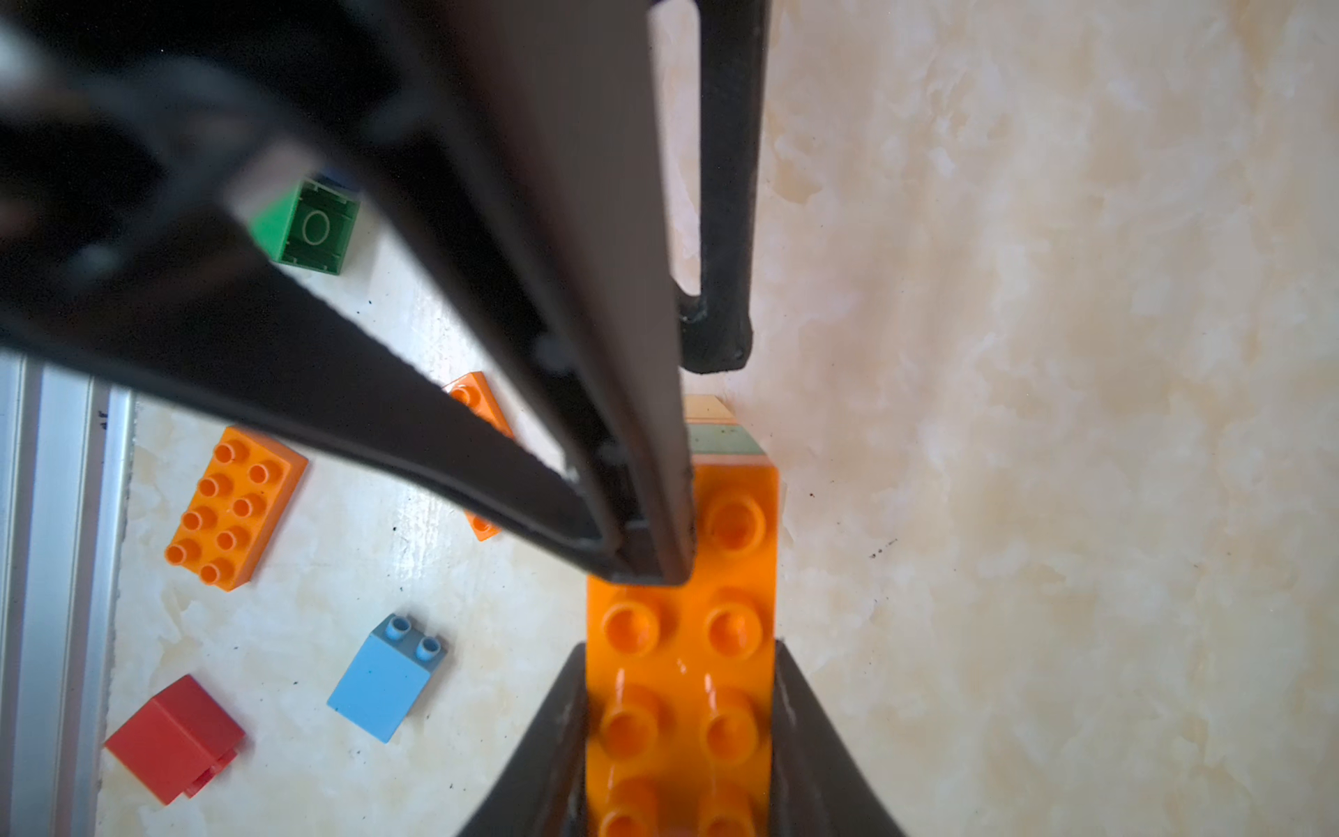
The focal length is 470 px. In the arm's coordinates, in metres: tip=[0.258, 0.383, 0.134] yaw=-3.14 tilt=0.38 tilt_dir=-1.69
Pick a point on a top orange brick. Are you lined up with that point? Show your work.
Top orange brick: pixel (682, 688)
Where the gripper would land: (675, 670)
Error right in the image ~ 0.000 m
Error up in the image ~ 0.012 m (measured in the arm's xy plane; from this camera angle, the point appears below the landing spot)
Image right, in the arm's axes = (cos(yaw), sin(yaw)) = (cos(-3.14), sin(-3.14)) = (-1.000, -0.002)
Image up, in the arm's axes = (-sin(yaw), cos(yaw)) = (0.002, -1.000)
Move = error right * image right + error up * image up = 0.000 * (-1.000, -0.002) + 0.012 * (0.002, -1.000) = (0.000, -0.012) m
Goal = tip + move = (0.258, 0.383) + (0.000, -0.012) = (0.258, 0.371) m
Length of the move = sqrt(0.000**2 + (-0.012)**2) = 0.012 m
Lined up (within 0.02 m)? 0.012 < 0.02, so yes
